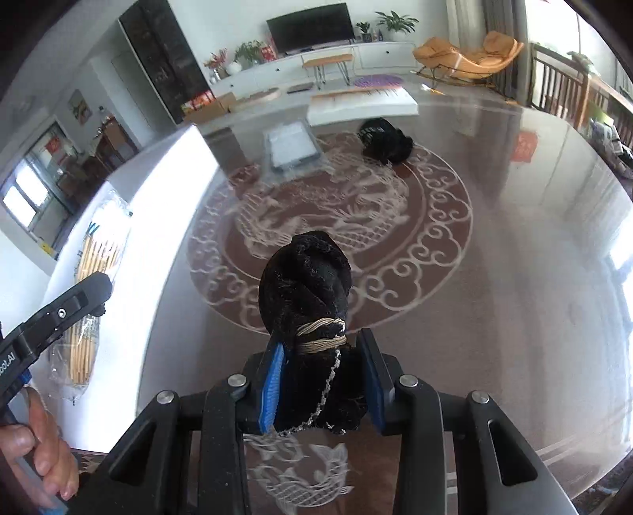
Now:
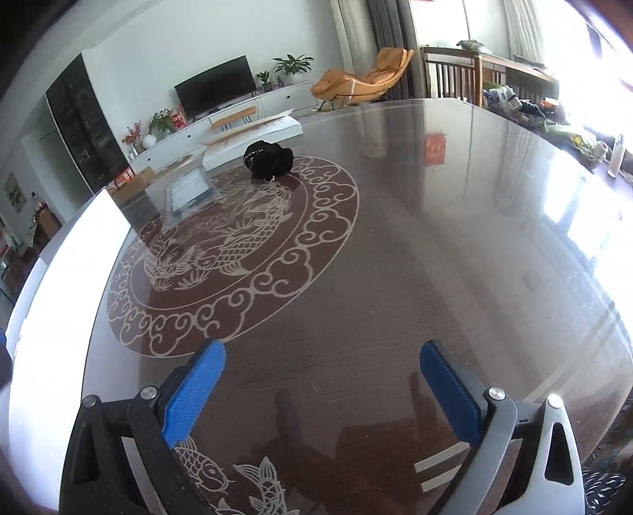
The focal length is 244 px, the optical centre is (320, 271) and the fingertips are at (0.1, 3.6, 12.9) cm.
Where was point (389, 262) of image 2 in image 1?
[484, 305]
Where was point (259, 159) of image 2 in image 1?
[378, 139]
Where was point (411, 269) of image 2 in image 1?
[497, 323]
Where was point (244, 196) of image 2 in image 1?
[356, 174]
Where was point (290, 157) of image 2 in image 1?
[410, 147]
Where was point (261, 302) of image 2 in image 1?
[369, 307]
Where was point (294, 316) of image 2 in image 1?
[398, 333]
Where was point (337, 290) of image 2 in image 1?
[437, 318]
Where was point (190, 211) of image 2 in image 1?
[294, 173]
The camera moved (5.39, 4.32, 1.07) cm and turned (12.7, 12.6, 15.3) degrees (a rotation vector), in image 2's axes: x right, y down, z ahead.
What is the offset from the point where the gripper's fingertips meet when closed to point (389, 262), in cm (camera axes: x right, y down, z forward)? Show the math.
In image 1: (484, 305)
Lens distortion: noticeable, but triangulation still works here
Corrected for the turn = (484, 305) rotated by (-12.7, -12.6, -15.3) degrees = (429, 320)
Disparity in y = 320 − 262 = 58 px
Pixels from centre = 320 − 271 = 49 px
Depth = (focal length × move down − pixels from centre × move ahead) / disparity = (244 × 4.32 − 49 × 1.07) / 58 = (1054.08 − 52.43) / 58 = 1001.65 / 58 = 17.3 cm
Right of the camera ≈ 5.0 cm
Down from the camera ≈ -0.7 cm
From the fingertips = (right, down, depth) − fingertips = (5.0, -0.7, 17.3) − (0.1, 3.6, 12.9) = (4.9, -4.3, 4.4) cm
If I closed now, would that point be between the fingertips? no
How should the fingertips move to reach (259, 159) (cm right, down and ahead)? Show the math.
In image 1: (378, 139)
Lens distortion: too large to triangulate
Depth ≈ 29.1 cm
Right of the camera ≈ -8.1 cm
Down from the camera ≈ -14.8 cm
From the fingertips = (right, down, depth) − fingertips = (-8.1, -14.8, 29.1) − (0.1, 3.6, 12.9) = (-8.2, -18.4, 16.2) cm
If I closed now, would that point be between the fingertips? no
